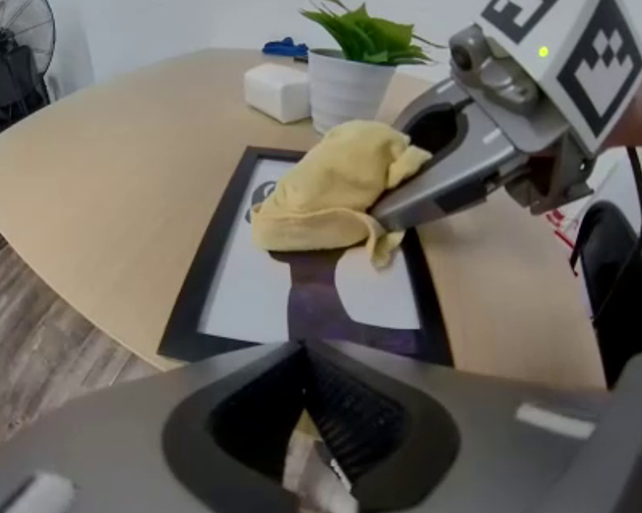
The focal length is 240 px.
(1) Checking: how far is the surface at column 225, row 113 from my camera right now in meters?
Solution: 0.296
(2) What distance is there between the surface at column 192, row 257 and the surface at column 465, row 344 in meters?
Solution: 0.184
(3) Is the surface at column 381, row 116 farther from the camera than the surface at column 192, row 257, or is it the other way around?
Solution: surface at column 381, row 116
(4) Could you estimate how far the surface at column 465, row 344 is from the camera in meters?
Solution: 0.142
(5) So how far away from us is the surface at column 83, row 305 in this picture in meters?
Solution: 0.110
